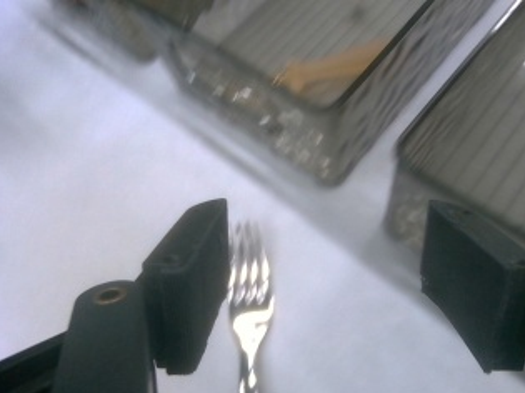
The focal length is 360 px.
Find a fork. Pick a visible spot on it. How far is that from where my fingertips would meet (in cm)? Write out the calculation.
Where the fingertips would meet: at (321, 220), depth ~ 11.2 cm
Fork: at (250, 295), depth ~ 20.1 cm
Forward = object depth - fingertip depth = 20.1 - 11.2 = 8.9 cm
Right of the fingertips ~ -3.2 cm
Down from the fingertips ~ 4.7 cm
Total distance = sqrt(forward**2 + right**2 + down**2) = sqrt(8.9**2 + (-3.2)**2 + 4.7**2) = 10.6 cm
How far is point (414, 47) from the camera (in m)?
0.18
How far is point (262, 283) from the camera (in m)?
0.20
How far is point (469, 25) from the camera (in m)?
0.25
